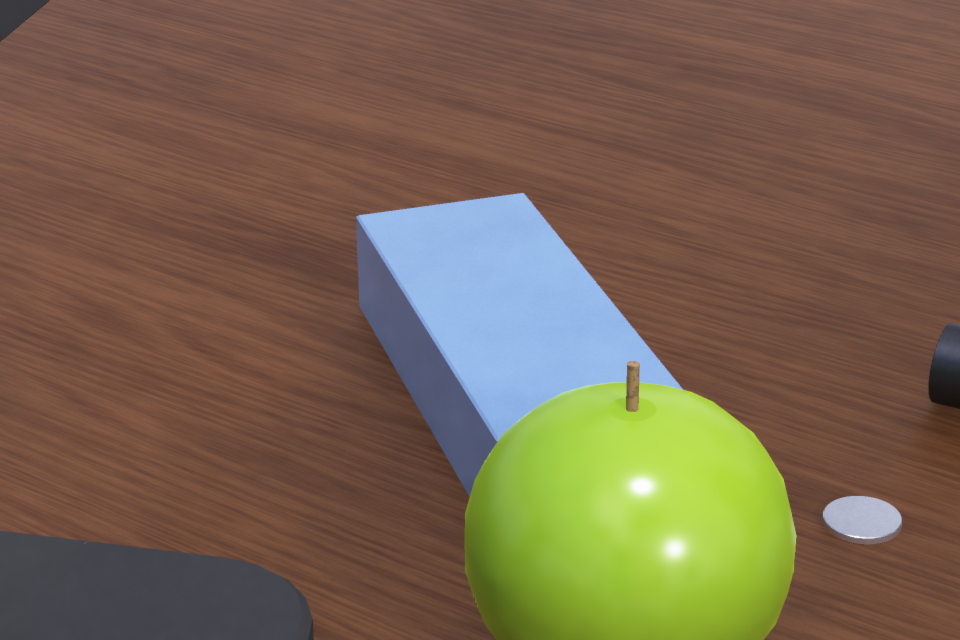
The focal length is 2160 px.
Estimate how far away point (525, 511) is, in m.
0.417
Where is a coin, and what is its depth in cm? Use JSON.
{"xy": [862, 520], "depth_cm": 50.1}
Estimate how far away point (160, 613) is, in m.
0.457
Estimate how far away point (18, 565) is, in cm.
47.4
